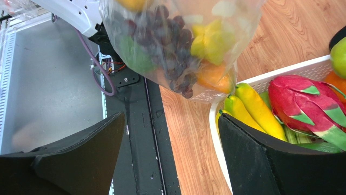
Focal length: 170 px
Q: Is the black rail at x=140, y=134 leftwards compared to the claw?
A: yes
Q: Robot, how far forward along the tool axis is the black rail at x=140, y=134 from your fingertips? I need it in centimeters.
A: 12.3
